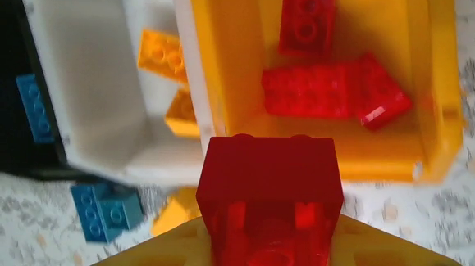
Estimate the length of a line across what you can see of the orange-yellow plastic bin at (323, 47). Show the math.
Real span ≈ 12.1 cm
Opposite edges: (199, 47), (455, 47)
Span in the image = 455 - 199 = 256 px
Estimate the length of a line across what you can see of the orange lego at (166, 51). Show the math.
Real span ≈ 3.2 cm
Opposite edges: (161, 75), (170, 34)
Span in the image = √((170 - 161)² + (75 - 34)²) = 42 px
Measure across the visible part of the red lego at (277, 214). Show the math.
Real span ≈ 3.1 cm
Opposite edges: (200, 209), (337, 218)
Span in the image = √((337 - 200)² + (218 - 209)²) = 137 px
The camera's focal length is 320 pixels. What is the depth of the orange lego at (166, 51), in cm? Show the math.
Distance from the camera = focal length × real span / span in the image = 320 × 3.2 / 42 = 24.4 cm
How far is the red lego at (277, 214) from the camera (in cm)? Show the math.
Distance from the camera = focal length × real span / span in the image = 320 × 3.1 / 137 = 7.2 cm
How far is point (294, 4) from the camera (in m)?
0.20
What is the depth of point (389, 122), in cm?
21.5
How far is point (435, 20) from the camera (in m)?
0.14
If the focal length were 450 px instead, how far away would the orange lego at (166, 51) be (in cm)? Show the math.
Distance from the camera = focal length × real span / span in the image = 450 × 3.2 / 42 = 34.3 cm
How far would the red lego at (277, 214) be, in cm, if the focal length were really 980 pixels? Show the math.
Distance from the camera = focal length × real span / span in the image = 980 × 3.1 / 137 = 22.2 cm
